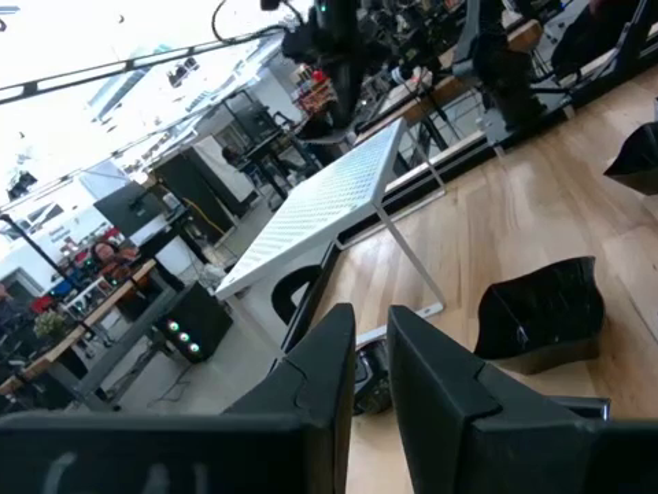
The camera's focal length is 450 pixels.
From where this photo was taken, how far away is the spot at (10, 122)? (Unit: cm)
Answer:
Roughly 385.5 centimeters.
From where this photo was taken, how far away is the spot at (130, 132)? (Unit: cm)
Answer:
Roughly 439.1 centimeters.
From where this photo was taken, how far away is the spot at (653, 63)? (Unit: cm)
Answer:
Roughly 59.6 centimeters.
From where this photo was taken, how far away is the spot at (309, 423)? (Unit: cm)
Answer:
Roughly 3.6 centimeters.
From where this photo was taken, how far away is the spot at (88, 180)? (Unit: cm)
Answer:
Roughly 403.9 centimeters.
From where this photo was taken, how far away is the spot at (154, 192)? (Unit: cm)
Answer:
Roughly 422.8 centimeters.
